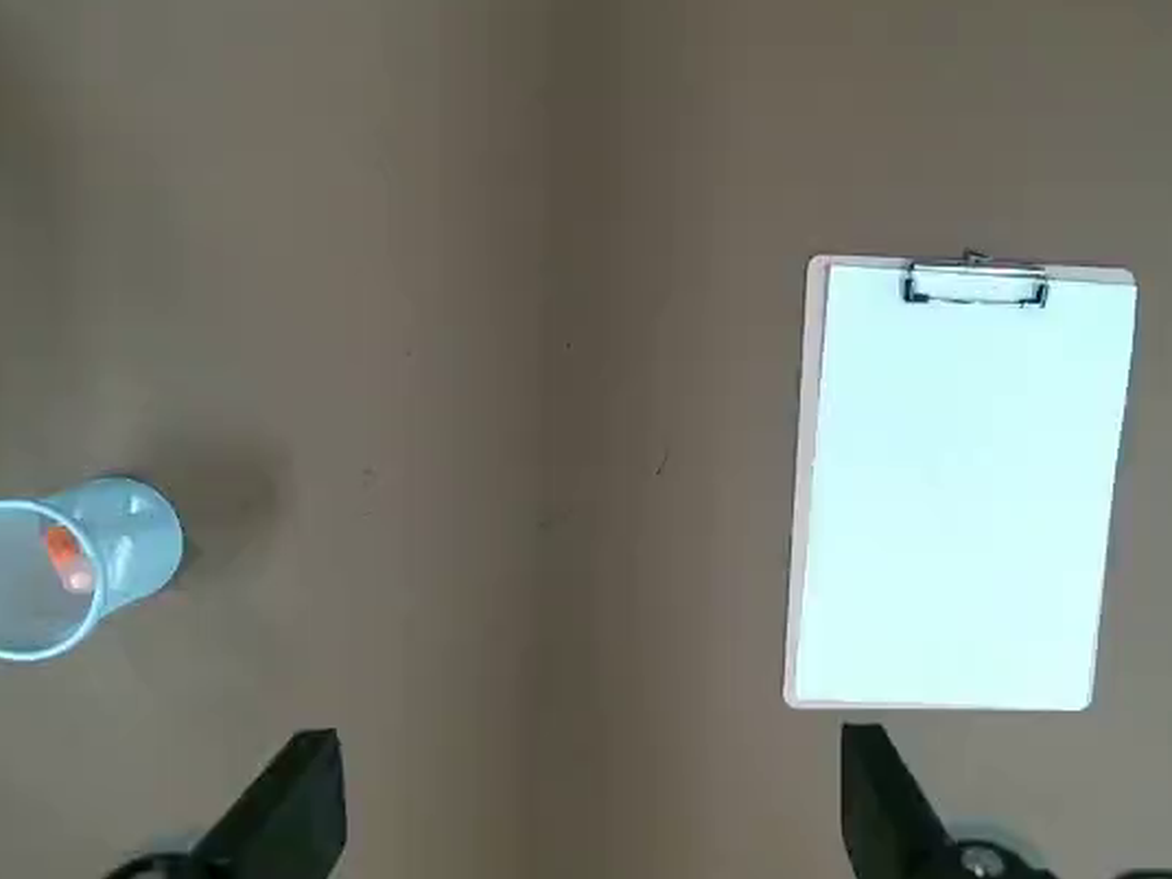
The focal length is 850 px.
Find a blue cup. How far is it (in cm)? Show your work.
Pixel: (38, 571)
Opposite edges: (47, 499), (76, 642)
Span in the image = √((76 − 47)² + (642 − 499)²) = 146 px
Physical span ≈ 8.1 cm
Distance = focal length × physical span / span in the image = 850 × 8.1 / 146 = 47.2 cm
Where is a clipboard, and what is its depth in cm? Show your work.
Pixel: (965, 381)
Opposite edges: (947, 707), (973, 253)
Span in the image = √((973 − 947)² + (707 − 253)²) = 455 px
Physical span ≈ 31.6 cm
Distance = focal length × physical span / span in the image = 850 × 31.6 / 455 = 59.0 cm
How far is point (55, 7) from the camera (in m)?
0.518
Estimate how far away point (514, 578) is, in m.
0.570
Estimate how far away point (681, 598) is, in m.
0.577
